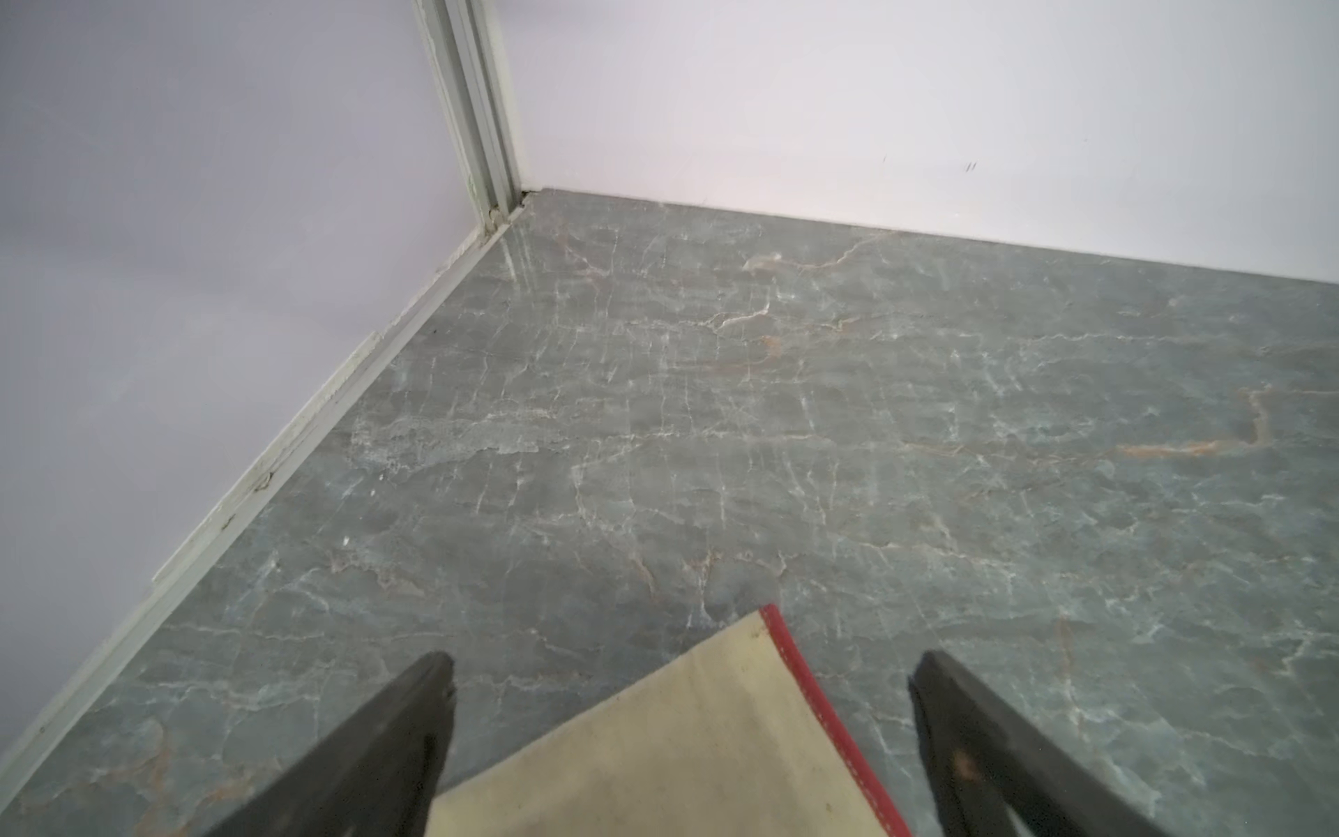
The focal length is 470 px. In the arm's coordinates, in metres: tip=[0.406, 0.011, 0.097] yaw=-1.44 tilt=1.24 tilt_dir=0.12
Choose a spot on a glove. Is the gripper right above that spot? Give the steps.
Glove: at (652, 739)
Spot straight below the gripper: (672, 759)
Error right in the image ≈ -0.006 m
Error up in the image ≈ 0.005 m
Image right, in the arm's axes = (cos(yaw), sin(yaw)) = (cos(-1.44), sin(-1.44)) = (0.130, -0.991)
Image up, in the arm's axes = (-sin(yaw), cos(yaw)) = (0.991, 0.130)
Move = error right · image right + error up · image up = -0.006 · (0.130, -0.991) + 0.005 · (0.991, 0.130) = (0.004, 0.007) m
Goal = tip + move = (0.406, 0.011) + (0.004, 0.007) = (0.410, 0.018) m
Length of the move = √(0.004² + 0.007²) = 0.008 m
Lined up (within 0.02 m)? 0.008 < 0.02, so yes
